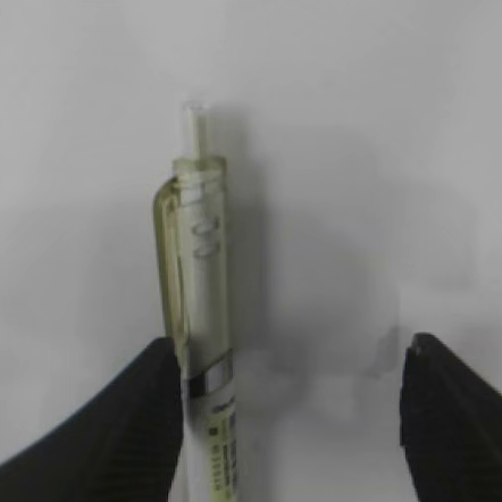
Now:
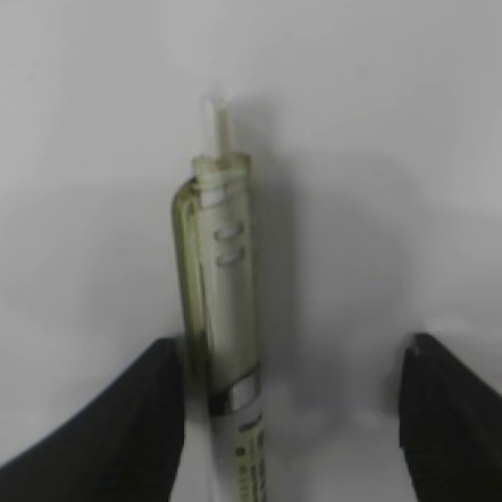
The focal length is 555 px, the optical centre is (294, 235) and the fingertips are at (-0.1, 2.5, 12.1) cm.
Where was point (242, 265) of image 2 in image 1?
[217, 257]
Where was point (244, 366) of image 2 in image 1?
[218, 351]
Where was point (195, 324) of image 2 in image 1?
[174, 312]
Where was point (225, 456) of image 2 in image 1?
[199, 435]
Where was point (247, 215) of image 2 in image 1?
[222, 212]
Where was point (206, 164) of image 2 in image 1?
[185, 165]
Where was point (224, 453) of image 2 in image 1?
[198, 431]
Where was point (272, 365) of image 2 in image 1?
[243, 343]
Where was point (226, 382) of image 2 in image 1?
[202, 366]
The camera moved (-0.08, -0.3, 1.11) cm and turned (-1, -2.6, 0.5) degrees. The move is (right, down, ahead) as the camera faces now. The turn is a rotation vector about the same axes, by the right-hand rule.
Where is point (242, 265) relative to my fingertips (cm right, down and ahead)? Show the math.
In image 1: (217, 257)
Lens distortion: small
Corrected for the turn = (217, 257) rotated by (1, 2.6, -0.5) degrees = (243, 248)
Parallax in y = 248 - 265 = -17 px
Pixels from centre = 248 - 235 = 13 px
Depth = (focal length * move down - pixels from centre * move ahead) / parallax = (555 * (-0.3) - 13 * 1.11) / (-17) = (-166.5 - 14.43) / (-17) = -180.93 / (-17) = 10.6 cm
Right of the camera = (x - centre x) * depth / focal length = (242 - 294) * 10.6 / 555 = -1.0 cm
Down from the camera = (y - centre y) * depth / focal length = (265 - 235) * 10.6 / 555 = 0.6 cm
Offset = (right, down, depth) - fingertips = (-1.0, 0.6, 10.6) - (-0.1, 2.5, 12.1) = (-0.9, -1.9, -1.5) cm
Would the fingertips close on that exact spot? no
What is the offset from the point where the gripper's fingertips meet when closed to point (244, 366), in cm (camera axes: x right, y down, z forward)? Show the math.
In image 1: (218, 351)
Lens distortion: small
Corrected for the turn = (218, 351) rotated by (1, 2.6, -0.5) degrees = (245, 341)
Parallax in y = 341 - 366 = -25 px
Pixels from centre = 341 - 235 = 106 px
Depth = (focal length * move down - pixels from centre * move ahead) / parallax = (555 * (-0.3) - 106 * 1.11) / (-25) = (-166.5 - 117.66) / (-25) = -284.16 / (-25) = 11.4 cm
Right of the camera = (x - centre x) * depth / focal length = (244 - 294) * 11.4 / 555 = -1.0 cm
Down from the camera = (y - centre y) * depth / focal length = (366 - 235) * 11.4 / 555 = 2.7 cm
Offset = (right, down, depth) - fingertips = (-1.0, 2.7, 11.4) - (-0.1, 2.5, 12.1) = (-0.9, 0.2, -0.7) cm
Would the fingertips close on that exact spot? yes
